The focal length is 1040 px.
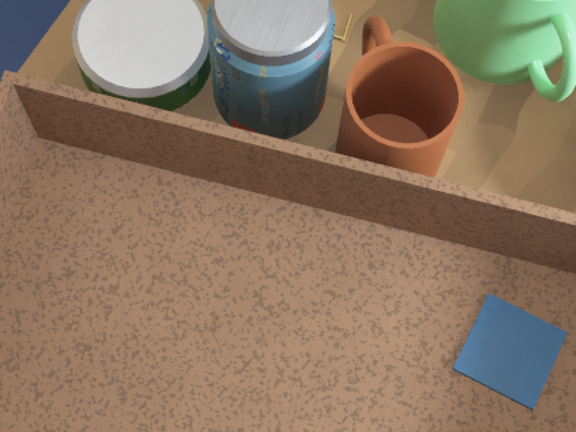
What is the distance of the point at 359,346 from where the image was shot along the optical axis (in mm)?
612

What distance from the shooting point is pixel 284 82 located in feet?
1.907

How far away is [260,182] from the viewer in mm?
626

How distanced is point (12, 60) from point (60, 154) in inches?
40.99

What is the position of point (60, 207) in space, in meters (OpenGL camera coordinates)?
(-0.138, 0.005, -0.637)

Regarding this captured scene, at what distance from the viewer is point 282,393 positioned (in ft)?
1.971

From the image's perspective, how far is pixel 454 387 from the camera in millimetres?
605

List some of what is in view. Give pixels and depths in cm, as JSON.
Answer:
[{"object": "can", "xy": [143, 43], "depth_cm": 64.1}, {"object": "mug", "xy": [514, 22], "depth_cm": 60.7}, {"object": "jar", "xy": [270, 43], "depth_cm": 55.8}, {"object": "tile", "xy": [510, 351], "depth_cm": 61.0}]

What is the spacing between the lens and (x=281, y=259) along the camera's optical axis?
62.9cm

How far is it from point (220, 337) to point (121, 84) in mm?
164

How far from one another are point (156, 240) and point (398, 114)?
17.2cm

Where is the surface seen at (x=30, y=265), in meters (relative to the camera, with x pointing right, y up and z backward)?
(-0.153, -0.030, -0.623)

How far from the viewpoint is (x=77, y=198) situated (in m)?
0.639

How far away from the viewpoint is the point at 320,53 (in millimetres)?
578
